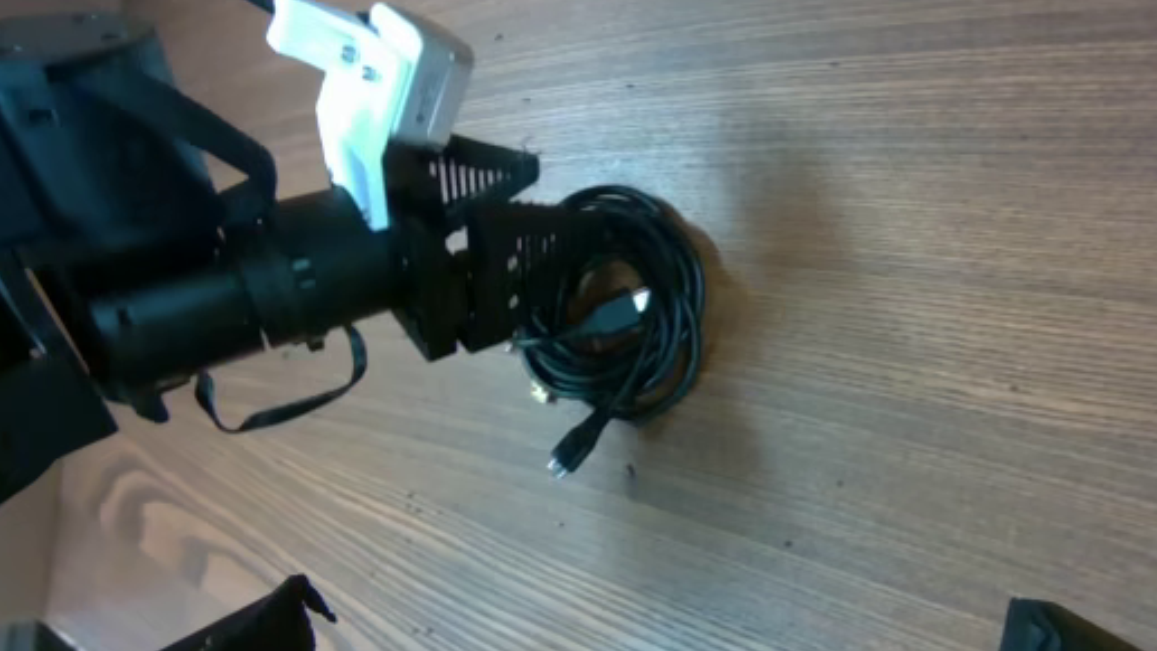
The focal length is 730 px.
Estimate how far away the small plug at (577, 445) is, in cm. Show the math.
Real size: about 4.2 cm
Endpoints: (552, 471), (607, 416)
Apparent size = sqrt((607 - 552)^2 + (471 - 416)^2) = 78 px
Depth = focal length * real size / apparent size = 730 * 4.2 / 78 = 39.3 cm
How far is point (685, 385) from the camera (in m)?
0.368
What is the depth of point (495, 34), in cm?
46.7
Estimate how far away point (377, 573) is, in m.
0.497
